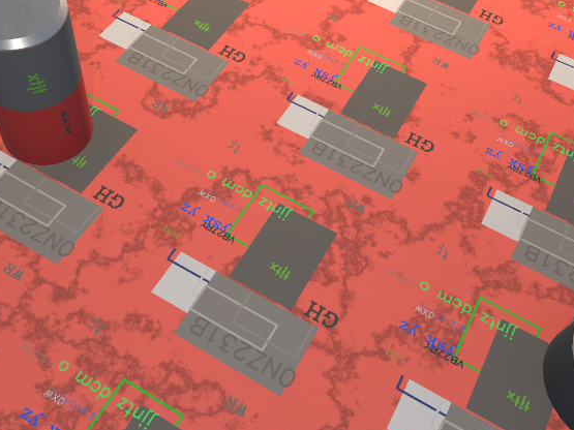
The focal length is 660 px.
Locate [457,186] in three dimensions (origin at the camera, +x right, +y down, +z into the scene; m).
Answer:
(0.128, -0.021, 0.507)

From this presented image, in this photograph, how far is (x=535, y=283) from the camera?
470 millimetres

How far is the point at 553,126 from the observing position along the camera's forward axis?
551 millimetres

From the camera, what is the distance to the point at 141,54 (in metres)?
0.543

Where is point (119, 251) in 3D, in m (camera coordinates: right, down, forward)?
(-0.114, 0.025, 0.445)

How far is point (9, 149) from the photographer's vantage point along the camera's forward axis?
464 mm

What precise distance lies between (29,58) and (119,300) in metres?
0.160

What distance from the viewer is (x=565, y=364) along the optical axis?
40.8cm

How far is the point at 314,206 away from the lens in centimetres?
48.3

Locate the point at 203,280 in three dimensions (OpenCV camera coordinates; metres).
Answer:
(-0.056, 0.044, 0.441)

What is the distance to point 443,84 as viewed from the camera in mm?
562

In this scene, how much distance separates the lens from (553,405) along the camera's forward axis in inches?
16.64

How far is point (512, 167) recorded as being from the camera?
523 mm
